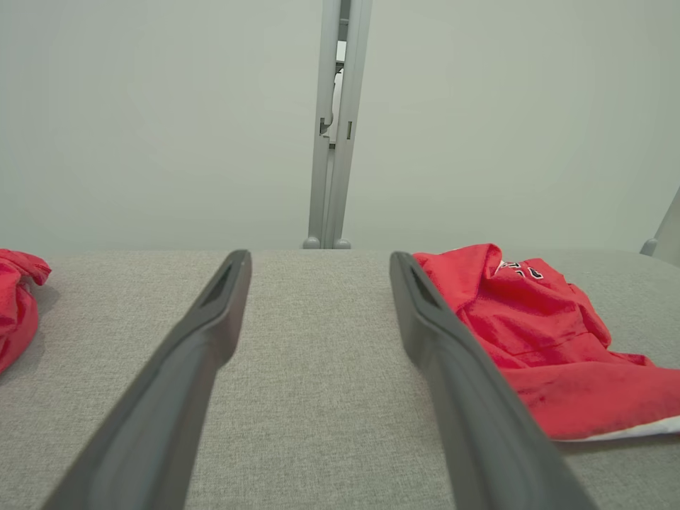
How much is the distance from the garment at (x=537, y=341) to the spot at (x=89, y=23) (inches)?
30 inches
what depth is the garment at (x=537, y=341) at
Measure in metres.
0.29 metres
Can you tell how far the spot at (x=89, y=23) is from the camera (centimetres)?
51 centimetres
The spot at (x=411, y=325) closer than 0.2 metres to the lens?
yes
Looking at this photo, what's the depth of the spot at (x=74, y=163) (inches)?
24 inches
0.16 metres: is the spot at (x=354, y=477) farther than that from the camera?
yes
